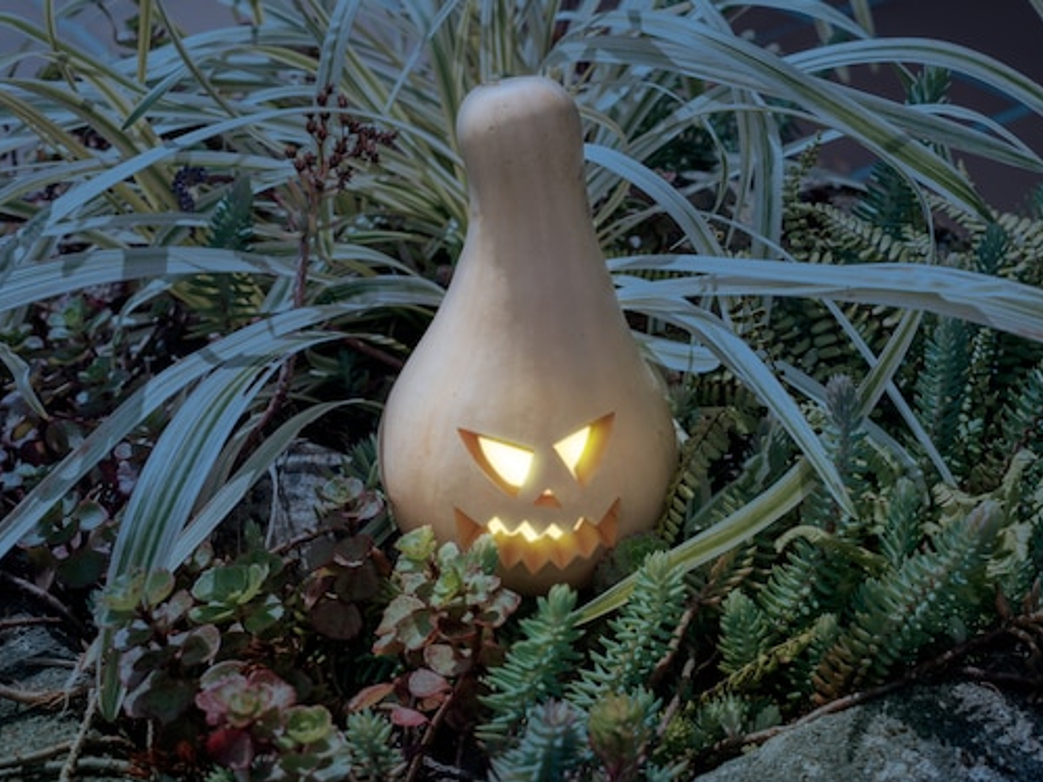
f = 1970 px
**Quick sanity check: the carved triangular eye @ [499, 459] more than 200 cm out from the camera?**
No

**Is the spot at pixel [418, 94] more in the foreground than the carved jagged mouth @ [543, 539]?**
No

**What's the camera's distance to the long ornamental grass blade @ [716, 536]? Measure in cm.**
90 cm

